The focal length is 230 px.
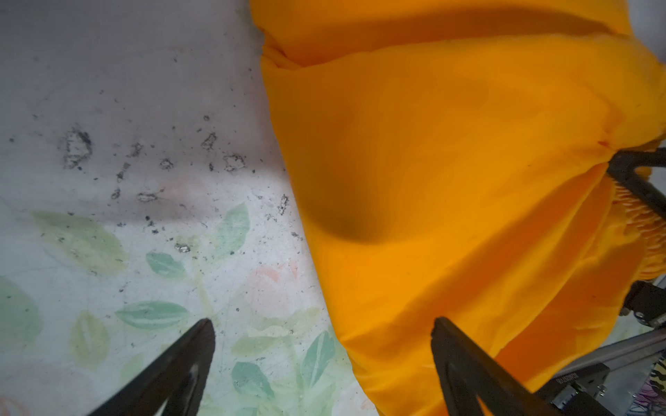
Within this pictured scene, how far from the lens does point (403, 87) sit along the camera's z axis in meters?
0.094

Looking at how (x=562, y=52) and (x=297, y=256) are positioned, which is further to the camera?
(x=297, y=256)

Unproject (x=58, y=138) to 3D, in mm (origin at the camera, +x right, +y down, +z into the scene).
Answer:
(-123, -27, 107)

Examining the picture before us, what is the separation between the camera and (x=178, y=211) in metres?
0.130

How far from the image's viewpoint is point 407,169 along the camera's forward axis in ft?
0.331

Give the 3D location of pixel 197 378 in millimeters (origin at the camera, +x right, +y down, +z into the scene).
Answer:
(-45, 59, 83)

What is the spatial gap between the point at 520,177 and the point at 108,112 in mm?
205

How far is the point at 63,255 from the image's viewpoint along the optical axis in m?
0.120

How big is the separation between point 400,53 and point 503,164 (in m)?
0.070

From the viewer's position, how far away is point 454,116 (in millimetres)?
98

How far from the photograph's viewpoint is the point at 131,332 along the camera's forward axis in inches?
5.56

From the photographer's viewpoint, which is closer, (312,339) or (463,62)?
(463,62)

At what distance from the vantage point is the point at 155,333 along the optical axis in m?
0.146

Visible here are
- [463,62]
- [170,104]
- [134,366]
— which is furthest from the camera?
[134,366]

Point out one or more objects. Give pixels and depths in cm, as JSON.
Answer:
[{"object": "orange cloth", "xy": [450, 180], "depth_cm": 10.6}]

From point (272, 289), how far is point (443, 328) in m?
0.109

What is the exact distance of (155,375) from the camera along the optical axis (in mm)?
66

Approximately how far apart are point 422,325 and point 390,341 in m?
0.022
